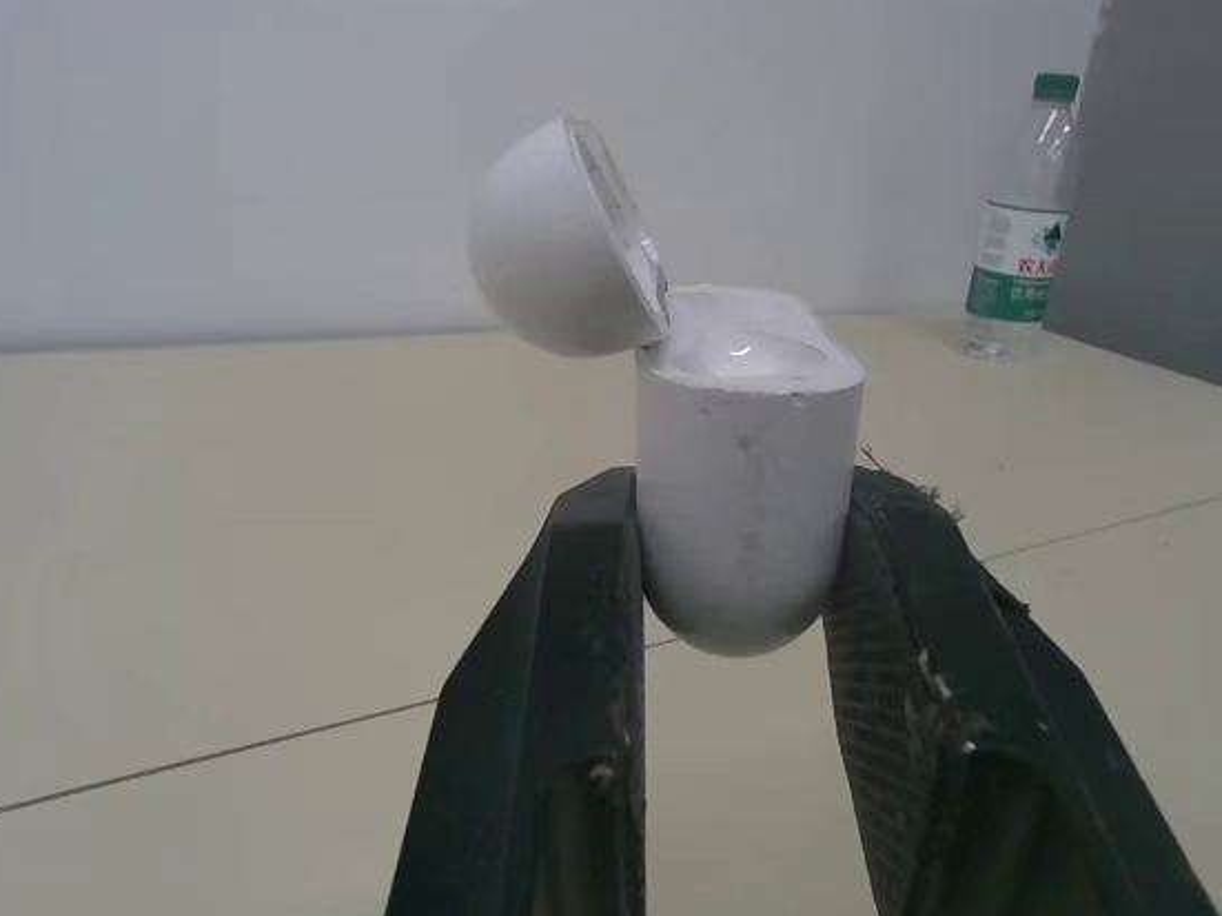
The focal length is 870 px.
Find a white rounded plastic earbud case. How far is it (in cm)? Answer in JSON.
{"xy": [750, 393], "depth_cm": 7.2}
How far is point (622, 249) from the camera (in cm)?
7.2
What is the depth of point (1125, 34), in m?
0.826
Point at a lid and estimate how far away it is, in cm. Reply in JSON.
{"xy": [566, 271], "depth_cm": 7.0}
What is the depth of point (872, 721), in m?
0.071
